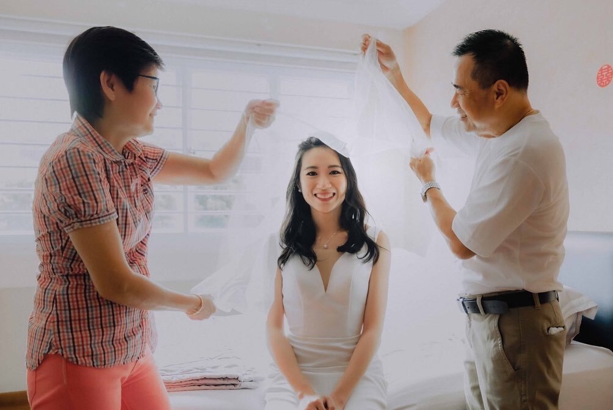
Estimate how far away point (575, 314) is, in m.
1.924
